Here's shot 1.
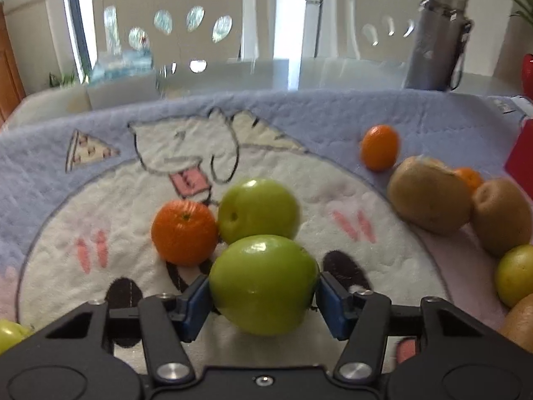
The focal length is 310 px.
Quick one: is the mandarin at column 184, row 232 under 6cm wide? Yes
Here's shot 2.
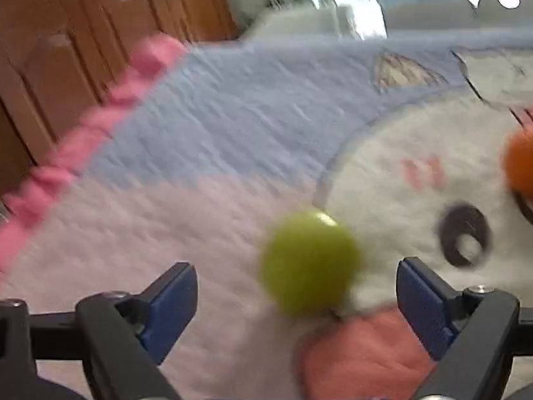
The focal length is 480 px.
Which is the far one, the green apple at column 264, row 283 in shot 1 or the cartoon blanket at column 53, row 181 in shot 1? cartoon blanket
